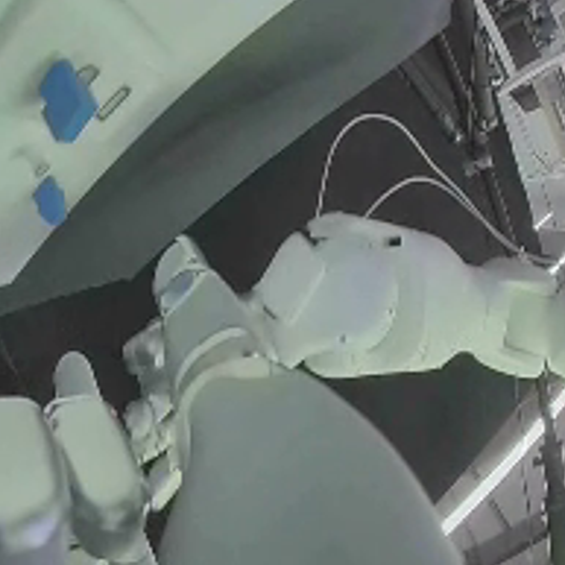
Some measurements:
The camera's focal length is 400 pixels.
Judging from the image, how far is the surface at (382, 420) from the surface at (153, 171)? 96.7 cm
Of the surface at (153, 171) and the surface at (382, 420), which one is farther from the camera? The surface at (382, 420), by depth.
What depth would a depth sensor at the camera report for the surface at (449, 51)? I'd estimate 74.3 cm.
Give the depth of the surface at (177, 147) relative to the camera. The camera is 38.8 cm from the surface at (177, 147).
How long would a straight line from the surface at (502, 528) to the surface at (449, 51) be? It comes to 308.8 cm.
If I'm looking through this camera, how far away is the surface at (469, 177)? It's roughly 73.8 cm from the lens.
Give me the depth of the surface at (106, 57). The depth is 18.7 cm.
